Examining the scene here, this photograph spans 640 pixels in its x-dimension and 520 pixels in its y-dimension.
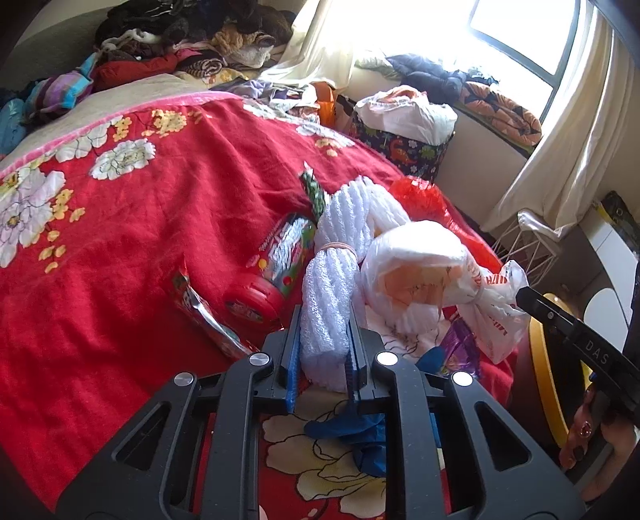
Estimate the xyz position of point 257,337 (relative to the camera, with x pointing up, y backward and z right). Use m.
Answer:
(-0.048, -0.134, -0.036)

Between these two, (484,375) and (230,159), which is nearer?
(484,375)

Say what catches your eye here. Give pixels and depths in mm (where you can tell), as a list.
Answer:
- foil wrapper (200, 308): 121 mm
- red-lidded candy tube (276, 271): 146 mm
- white foam-net roll (330, 316)

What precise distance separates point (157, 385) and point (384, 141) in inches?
46.49

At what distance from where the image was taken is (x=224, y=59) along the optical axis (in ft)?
3.51

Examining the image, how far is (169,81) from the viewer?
69.6cm

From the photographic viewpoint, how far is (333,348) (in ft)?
0.31

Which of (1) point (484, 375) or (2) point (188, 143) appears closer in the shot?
(1) point (484, 375)

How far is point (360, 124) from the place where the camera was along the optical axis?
1082 millimetres

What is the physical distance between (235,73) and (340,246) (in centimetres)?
160.0

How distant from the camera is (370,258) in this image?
14.0 centimetres

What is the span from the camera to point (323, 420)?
124 mm

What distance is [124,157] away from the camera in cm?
24.5

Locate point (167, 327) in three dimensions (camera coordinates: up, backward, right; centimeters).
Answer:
(-4.5, -12.6, -9.4)

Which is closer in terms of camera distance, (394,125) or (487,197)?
(394,125)

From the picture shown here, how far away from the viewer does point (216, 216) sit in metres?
0.20

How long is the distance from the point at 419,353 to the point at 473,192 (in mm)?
1460

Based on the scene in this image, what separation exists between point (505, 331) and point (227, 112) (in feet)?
1.75
